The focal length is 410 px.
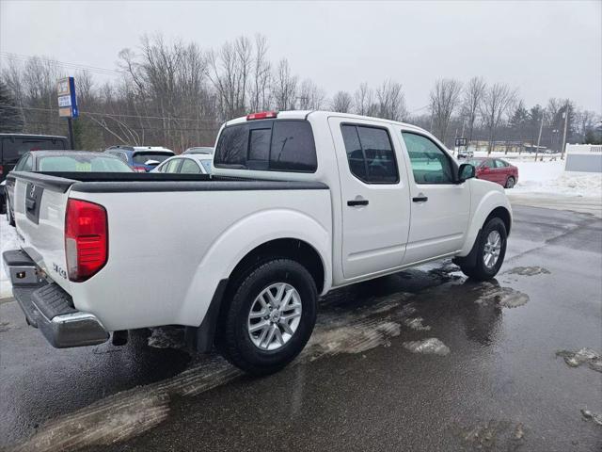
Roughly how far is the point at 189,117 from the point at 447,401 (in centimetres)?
5024

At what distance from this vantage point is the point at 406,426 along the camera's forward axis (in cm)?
259

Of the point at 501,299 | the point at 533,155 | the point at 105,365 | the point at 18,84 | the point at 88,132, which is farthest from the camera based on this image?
the point at 533,155

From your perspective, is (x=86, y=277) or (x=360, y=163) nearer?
(x=86, y=277)

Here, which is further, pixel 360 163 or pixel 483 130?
pixel 483 130

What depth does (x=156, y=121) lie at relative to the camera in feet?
169

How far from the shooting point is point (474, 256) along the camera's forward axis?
17.6ft

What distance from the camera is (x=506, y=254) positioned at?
24.3 ft

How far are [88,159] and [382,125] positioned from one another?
619cm

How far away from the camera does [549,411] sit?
278 cm

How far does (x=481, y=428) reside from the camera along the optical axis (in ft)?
8.46

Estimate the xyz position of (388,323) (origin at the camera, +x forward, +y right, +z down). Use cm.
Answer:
(419, 90, 100)

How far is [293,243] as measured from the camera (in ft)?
10.6

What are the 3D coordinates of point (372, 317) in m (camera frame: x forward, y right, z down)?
(4.31, 0.75, 0.96)

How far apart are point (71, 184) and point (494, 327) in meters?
3.97

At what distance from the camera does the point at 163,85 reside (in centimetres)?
4988

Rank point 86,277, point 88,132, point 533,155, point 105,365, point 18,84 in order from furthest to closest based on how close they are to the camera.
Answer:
point 533,155
point 18,84
point 88,132
point 105,365
point 86,277

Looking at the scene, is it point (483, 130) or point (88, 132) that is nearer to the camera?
point (88, 132)

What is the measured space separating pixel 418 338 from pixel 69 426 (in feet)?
9.42

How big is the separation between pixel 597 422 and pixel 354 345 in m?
1.79

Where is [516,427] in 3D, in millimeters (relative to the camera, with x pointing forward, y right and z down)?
(2598, 1369, 1279)

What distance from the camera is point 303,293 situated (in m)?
3.26

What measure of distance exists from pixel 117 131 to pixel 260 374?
195 ft
